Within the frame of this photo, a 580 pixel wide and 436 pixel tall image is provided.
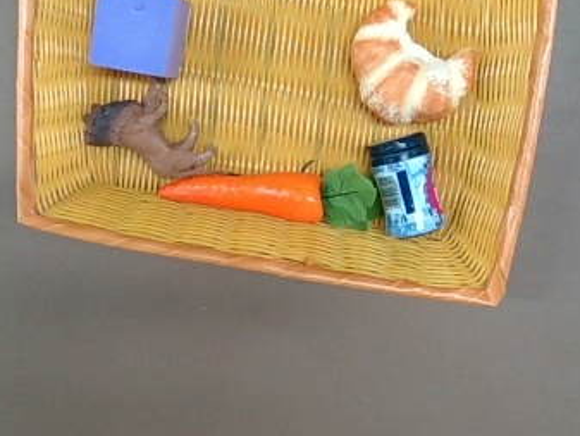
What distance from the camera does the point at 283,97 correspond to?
565 millimetres

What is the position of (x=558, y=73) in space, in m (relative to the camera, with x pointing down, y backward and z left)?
(-0.118, -0.543, -0.219)

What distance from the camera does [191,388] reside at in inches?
24.22

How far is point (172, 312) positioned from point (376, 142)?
0.778 ft

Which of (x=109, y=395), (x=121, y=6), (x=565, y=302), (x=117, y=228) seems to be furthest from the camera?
(x=109, y=395)

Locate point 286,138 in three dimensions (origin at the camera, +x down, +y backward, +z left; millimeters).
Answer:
(-67, -570, 3)

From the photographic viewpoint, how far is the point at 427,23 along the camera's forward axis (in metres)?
0.542

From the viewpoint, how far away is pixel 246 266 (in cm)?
52.7

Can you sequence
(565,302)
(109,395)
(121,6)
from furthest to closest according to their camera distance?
(109,395)
(565,302)
(121,6)

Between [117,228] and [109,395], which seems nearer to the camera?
[117,228]

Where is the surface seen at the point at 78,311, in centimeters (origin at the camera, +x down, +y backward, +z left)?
(8.6, -61.3, 19.5)

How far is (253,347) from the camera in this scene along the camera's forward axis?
604 millimetres

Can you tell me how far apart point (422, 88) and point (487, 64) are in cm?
6.1

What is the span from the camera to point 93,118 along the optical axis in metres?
0.563

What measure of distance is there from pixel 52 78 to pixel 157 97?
8.4cm

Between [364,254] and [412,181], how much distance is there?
0.069 metres

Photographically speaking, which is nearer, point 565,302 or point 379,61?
point 379,61

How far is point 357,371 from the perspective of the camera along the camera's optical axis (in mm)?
600

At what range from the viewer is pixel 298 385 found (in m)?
0.606

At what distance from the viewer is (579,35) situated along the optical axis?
1.761ft

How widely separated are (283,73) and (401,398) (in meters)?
0.307

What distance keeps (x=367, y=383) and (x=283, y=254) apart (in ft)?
0.524

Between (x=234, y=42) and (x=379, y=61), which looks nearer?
(x=379, y=61)
